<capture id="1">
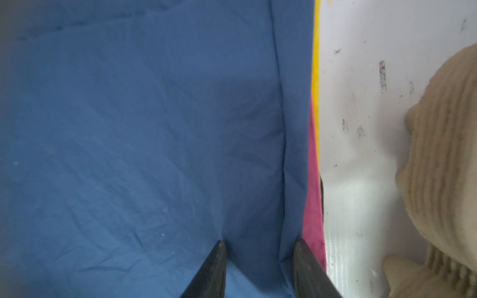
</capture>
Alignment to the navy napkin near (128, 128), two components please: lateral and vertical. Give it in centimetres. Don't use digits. Left by seven centimetres and up by six centimetres
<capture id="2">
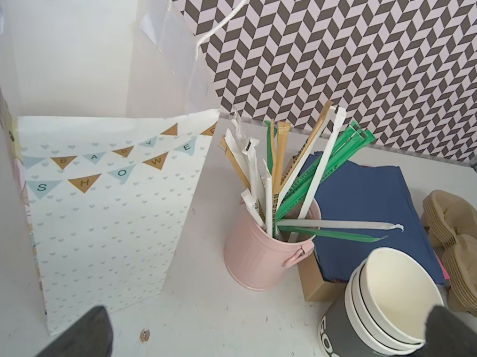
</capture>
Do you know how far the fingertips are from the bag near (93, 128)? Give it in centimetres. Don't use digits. Thirteen centimetres
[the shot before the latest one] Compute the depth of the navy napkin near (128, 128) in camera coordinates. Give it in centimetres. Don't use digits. Nine centimetres
